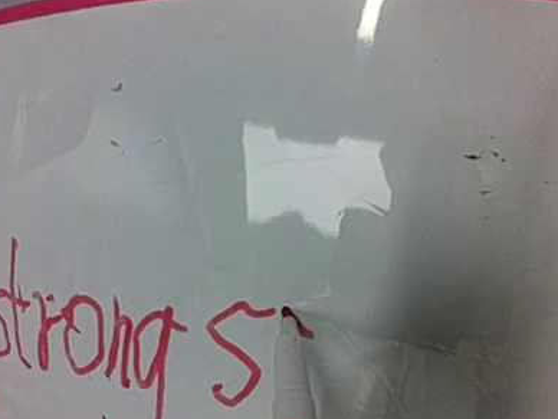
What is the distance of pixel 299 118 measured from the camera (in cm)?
13.4

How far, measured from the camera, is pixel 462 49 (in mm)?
118

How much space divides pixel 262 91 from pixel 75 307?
0.105m

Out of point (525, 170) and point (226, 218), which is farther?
point (226, 218)

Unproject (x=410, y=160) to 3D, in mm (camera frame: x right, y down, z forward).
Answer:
(35, -13, 128)

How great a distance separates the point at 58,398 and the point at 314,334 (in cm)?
11.9

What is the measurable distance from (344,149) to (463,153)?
3.2 cm

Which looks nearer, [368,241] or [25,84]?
[368,241]

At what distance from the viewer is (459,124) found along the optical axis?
4.80 inches

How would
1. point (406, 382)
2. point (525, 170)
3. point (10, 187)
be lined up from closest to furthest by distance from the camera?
point (525, 170) < point (406, 382) < point (10, 187)

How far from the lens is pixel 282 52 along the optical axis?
13.1 cm

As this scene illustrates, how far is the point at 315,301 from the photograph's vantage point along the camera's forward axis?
0.469 feet

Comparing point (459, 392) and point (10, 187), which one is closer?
point (459, 392)

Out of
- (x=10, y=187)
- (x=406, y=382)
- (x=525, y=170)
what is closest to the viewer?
(x=525, y=170)

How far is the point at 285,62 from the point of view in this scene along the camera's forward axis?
132 mm

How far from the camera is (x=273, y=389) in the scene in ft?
0.504

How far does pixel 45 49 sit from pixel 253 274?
0.344ft

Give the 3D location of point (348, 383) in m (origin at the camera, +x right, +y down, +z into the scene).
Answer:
(0.021, 0.054, 0.145)

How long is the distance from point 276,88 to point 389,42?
33mm

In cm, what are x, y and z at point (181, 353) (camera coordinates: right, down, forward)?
(-3.3, 4.8, 16.1)

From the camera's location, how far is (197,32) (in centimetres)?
13.7

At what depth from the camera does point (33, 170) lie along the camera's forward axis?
16.4 cm
